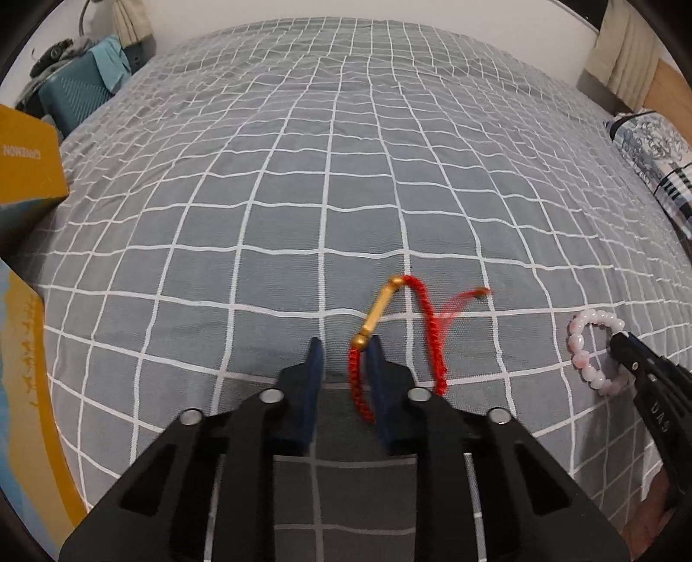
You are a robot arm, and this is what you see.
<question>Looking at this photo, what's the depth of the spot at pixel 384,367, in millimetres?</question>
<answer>94</answer>
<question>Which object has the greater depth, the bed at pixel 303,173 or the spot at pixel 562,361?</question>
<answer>bed at pixel 303,173</answer>
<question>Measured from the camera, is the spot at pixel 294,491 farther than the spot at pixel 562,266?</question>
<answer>Nope</answer>
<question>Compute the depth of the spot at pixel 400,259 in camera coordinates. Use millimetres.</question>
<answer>145</answer>
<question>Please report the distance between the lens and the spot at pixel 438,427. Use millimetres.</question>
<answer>62</answer>
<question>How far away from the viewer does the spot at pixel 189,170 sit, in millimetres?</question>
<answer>187</answer>
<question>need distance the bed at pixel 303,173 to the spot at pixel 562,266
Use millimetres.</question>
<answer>213</answer>
